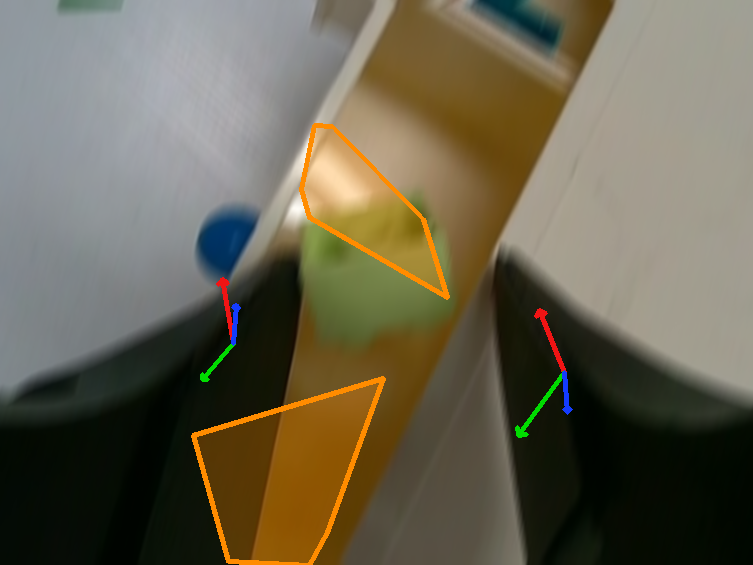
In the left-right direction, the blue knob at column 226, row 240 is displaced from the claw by 0.045m left.
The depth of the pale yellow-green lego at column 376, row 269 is 0.137m.
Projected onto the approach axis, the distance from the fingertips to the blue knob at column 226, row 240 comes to 0.018m.
